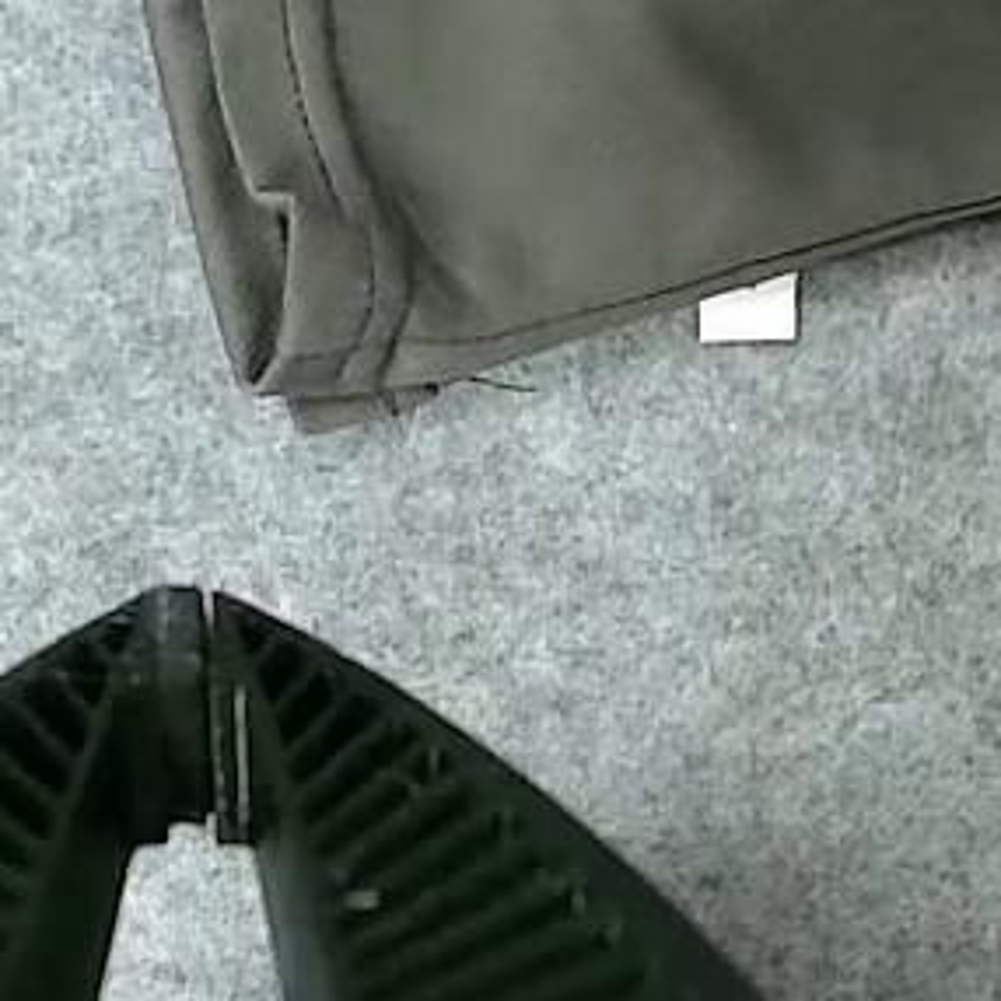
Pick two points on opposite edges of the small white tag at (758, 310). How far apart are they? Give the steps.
True size ~ 1.4 cm
Edges: (697, 316), (795, 307)
Size in the image = sqrt((795 - 697)**2 + (316 - 307)**2) = 98 px
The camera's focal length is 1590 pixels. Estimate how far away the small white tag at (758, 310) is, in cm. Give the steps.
Depth = focal length * true size / size in the image = 1590 * 1.4 / 98 = 22.7 cm
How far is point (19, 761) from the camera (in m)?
0.113
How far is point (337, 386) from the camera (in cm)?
22.3
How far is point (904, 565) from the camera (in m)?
0.228
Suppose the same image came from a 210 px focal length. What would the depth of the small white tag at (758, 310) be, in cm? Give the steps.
Depth = focal length * true size / size in the image = 210 * 1.4 / 98 = 3.0 cm
